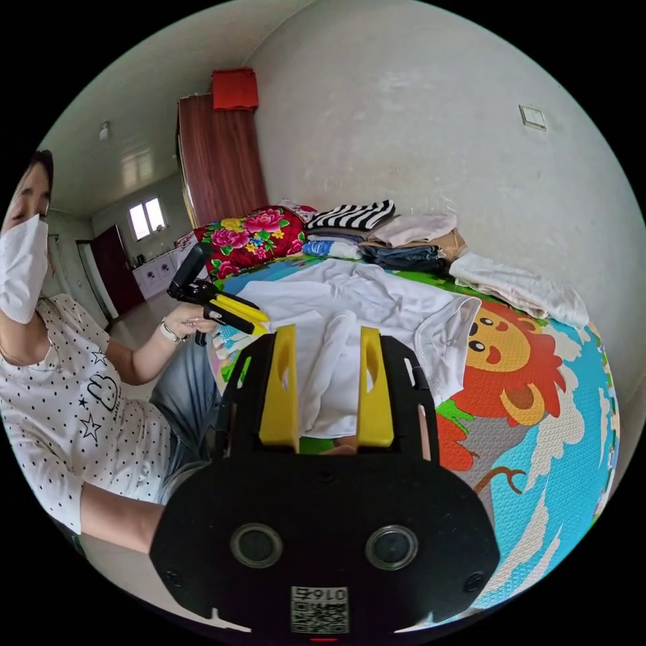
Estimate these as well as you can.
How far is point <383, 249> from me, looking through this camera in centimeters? 78.5
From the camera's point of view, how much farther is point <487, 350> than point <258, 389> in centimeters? 24.7
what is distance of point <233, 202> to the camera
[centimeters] 162.2
